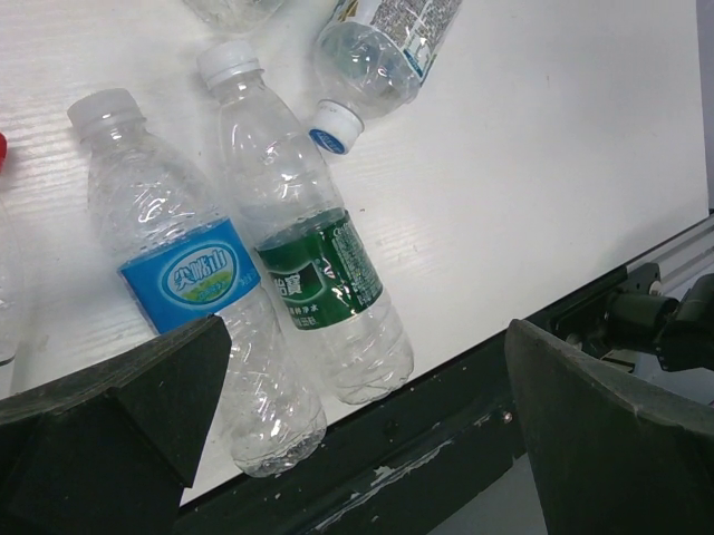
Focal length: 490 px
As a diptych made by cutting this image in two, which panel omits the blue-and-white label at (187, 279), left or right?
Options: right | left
right

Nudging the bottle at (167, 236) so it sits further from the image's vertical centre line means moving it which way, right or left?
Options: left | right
left

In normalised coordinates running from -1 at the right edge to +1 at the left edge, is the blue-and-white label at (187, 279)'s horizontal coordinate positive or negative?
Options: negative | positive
positive

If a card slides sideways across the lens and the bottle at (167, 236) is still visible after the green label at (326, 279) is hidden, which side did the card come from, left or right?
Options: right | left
right

